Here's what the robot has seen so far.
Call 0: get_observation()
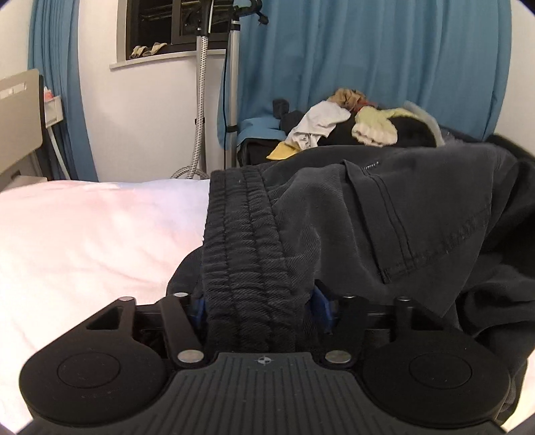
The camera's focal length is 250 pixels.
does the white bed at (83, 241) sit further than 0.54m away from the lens No
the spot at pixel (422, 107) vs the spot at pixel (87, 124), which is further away The spot at pixel (87, 124)
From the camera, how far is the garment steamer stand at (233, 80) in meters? 0.836m
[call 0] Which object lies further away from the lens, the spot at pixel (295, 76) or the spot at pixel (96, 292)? The spot at pixel (295, 76)
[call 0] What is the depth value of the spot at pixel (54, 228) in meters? 0.283m
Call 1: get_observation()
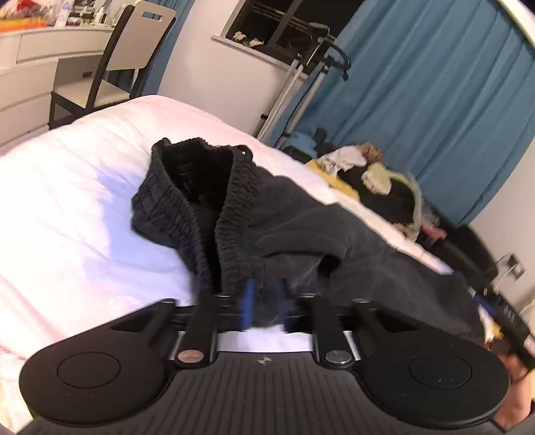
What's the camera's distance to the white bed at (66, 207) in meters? 0.239m
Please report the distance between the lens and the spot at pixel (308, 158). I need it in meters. 1.332m
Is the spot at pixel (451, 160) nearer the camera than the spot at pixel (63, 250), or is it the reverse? The spot at pixel (63, 250)
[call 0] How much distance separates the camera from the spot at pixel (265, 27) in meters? 0.949m
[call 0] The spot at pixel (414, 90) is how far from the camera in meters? 1.067m
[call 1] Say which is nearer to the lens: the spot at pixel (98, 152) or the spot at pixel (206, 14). The spot at pixel (98, 152)
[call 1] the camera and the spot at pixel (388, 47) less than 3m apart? Yes
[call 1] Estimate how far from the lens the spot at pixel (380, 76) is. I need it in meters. 1.276m
